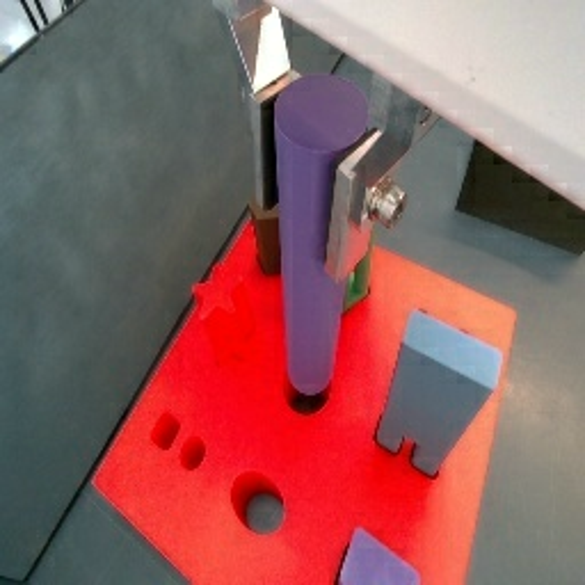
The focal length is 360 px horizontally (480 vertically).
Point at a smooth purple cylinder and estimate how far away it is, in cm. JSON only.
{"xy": [318, 119], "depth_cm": 12.1}
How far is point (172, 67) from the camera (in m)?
0.367
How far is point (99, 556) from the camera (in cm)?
27.0
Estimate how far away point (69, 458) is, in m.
0.287
